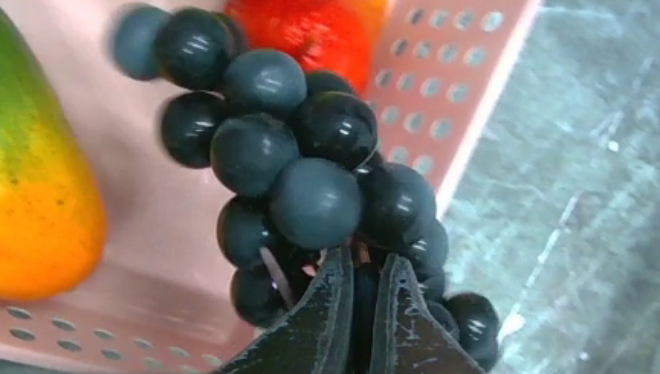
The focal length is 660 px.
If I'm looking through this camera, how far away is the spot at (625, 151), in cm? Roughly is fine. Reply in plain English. Relative to the camera, the spot at (625, 151) sits at a depth of 40 cm.
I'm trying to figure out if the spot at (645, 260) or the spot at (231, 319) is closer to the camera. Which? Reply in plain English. Between the spot at (645, 260) and the spot at (231, 319), the lens is nearest to the spot at (231, 319).
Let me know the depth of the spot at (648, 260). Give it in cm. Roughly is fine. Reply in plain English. The camera is separated from the spot at (648, 260) by 44 cm.
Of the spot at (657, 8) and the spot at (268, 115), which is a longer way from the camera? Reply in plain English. Seen from the camera, of the spot at (657, 8) and the spot at (268, 115) the further one is the spot at (657, 8).
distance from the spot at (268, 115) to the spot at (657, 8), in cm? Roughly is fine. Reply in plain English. The distance of the spot at (268, 115) from the spot at (657, 8) is about 34 cm.
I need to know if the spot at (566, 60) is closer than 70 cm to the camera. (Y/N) Y
